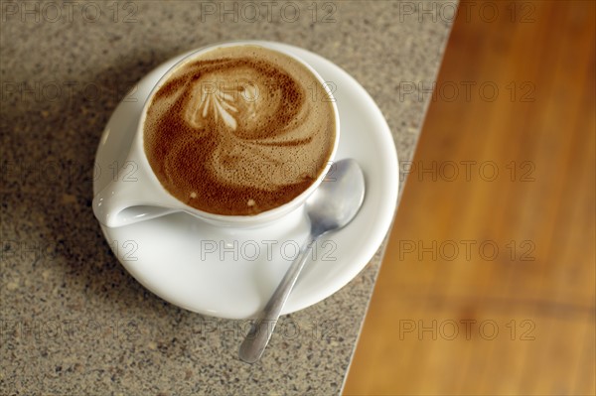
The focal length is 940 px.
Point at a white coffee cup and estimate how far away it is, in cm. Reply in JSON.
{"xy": [162, 201], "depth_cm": 44.0}
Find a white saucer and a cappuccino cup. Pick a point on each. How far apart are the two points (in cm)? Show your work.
White saucer: at (254, 250), depth ≈ 47.1 cm
Cappuccino cup: at (227, 139), depth ≈ 45.0 cm
Offset in the image plane ≈ 5.6 cm
Depth offset = 47.1 − 45.0 = 2.1 cm
Total distance = √(offset in the image plane² + depth offset²) = √(5.6² + 2.1²) = 6.0 cm
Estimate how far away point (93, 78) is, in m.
0.525
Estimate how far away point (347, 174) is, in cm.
47.8
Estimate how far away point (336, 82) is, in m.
0.491
